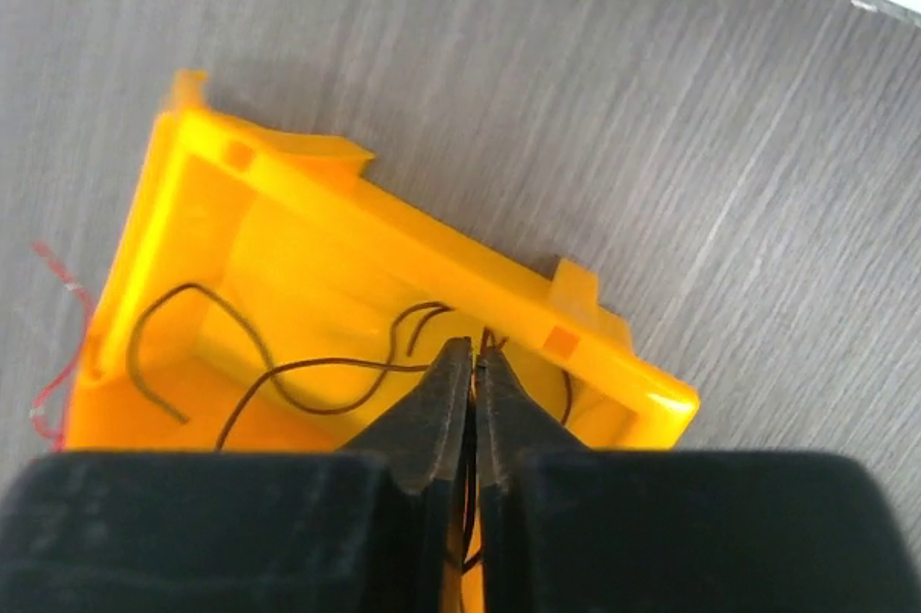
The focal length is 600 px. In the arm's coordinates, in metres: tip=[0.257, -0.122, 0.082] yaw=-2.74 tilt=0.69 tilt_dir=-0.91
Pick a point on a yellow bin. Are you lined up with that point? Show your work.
Yellow bin: at (392, 260)
Where the gripper would land, going straight down: (515, 295)
Gap right in the image ~ -0.017 m
Gap up in the image ~ 0.026 m
Image right, in the arm's axes = (cos(yaw), sin(yaw)) = (cos(-2.74), sin(-2.74)) = (-0.920, -0.391)
Image up, in the arm's axes = (-sin(yaw), cos(yaw)) = (0.391, -0.920)
Move = gap right * image right + gap up * image up = -0.017 * (-0.920, -0.391) + 0.026 * (0.391, -0.920) = (0.026, -0.017) m
Target = tip + move = (0.257, -0.122) + (0.026, -0.017) = (0.283, -0.139) m
Distance to move = sqrt(0.026**2 + (-0.017)**2) = 0.031 m
Lined up (within 0.02 m)? 0.031 >= 0.02, so no
